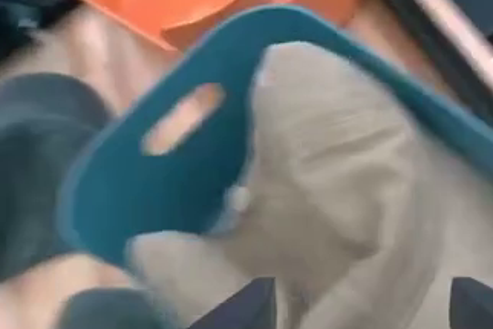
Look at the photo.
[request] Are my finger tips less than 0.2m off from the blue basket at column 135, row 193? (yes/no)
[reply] No
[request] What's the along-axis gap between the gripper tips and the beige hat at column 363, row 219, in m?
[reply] About 0.116m.
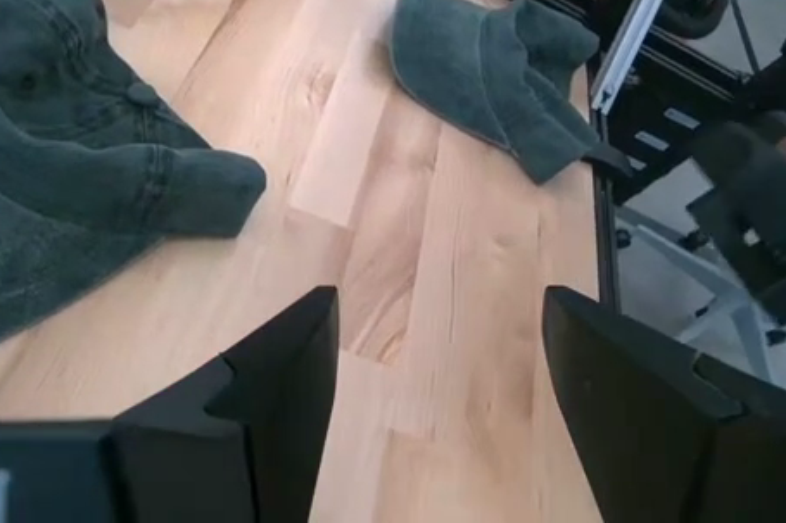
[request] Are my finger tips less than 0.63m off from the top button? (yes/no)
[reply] Yes
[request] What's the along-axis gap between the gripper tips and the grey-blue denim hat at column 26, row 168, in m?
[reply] About 0.140m.
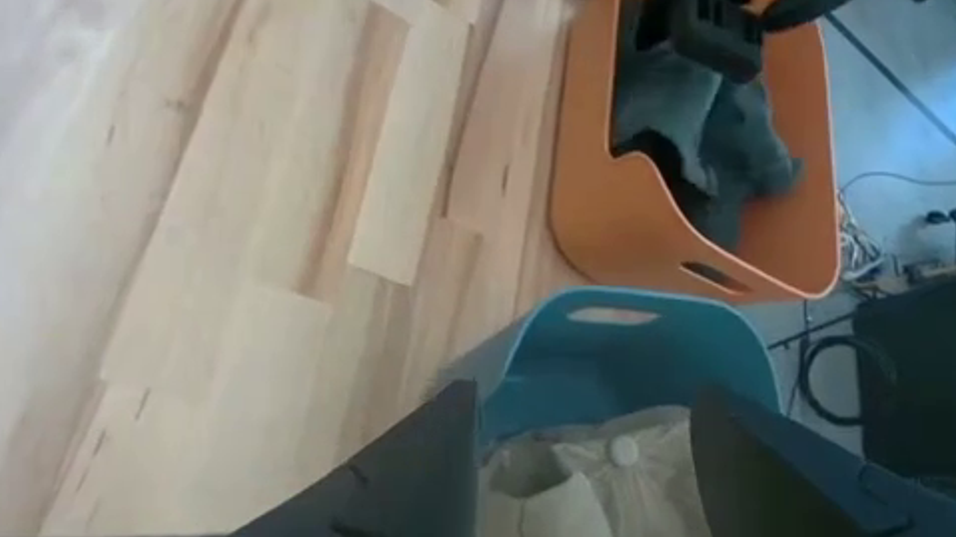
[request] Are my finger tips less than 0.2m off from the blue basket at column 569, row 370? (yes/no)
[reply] No
